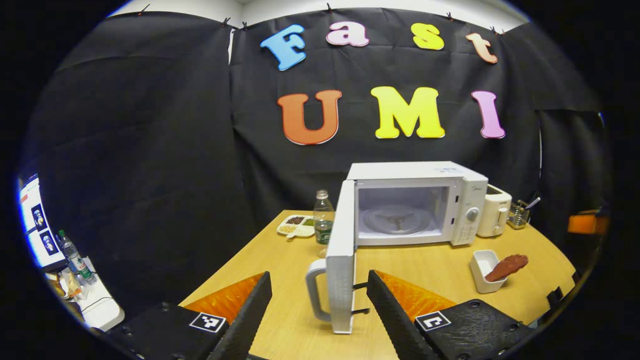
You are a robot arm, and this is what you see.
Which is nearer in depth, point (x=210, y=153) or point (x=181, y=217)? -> Point (x=181, y=217).
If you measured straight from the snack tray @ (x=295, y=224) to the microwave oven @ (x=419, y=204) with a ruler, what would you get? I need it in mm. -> About 460 mm.
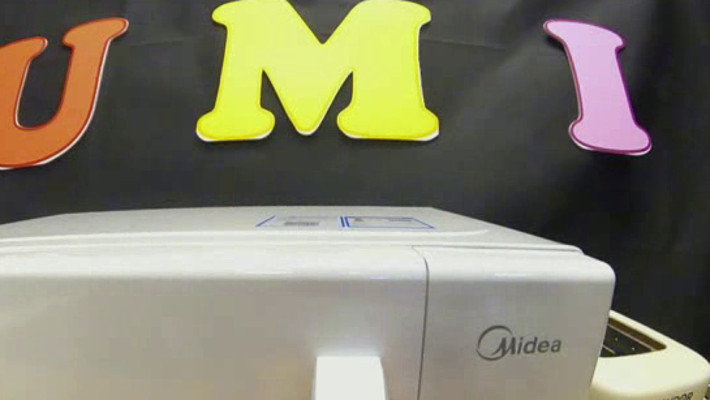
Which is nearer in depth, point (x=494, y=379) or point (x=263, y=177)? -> Point (x=494, y=379).
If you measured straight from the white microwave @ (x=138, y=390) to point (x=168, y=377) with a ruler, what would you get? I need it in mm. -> About 14 mm.
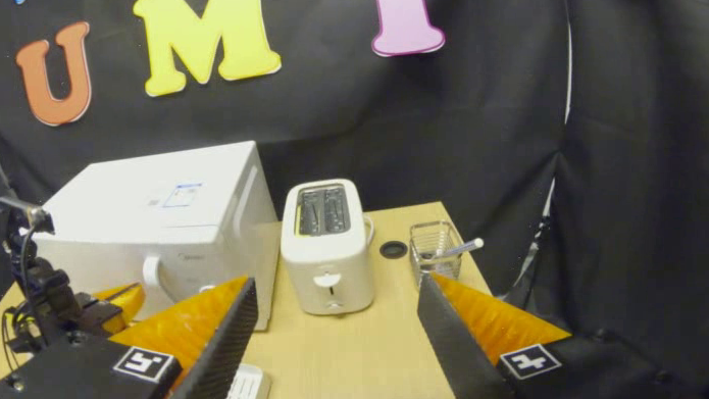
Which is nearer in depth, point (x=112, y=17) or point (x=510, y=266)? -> Point (x=112, y=17).
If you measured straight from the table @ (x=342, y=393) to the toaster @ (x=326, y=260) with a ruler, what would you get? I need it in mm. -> About 226 mm.
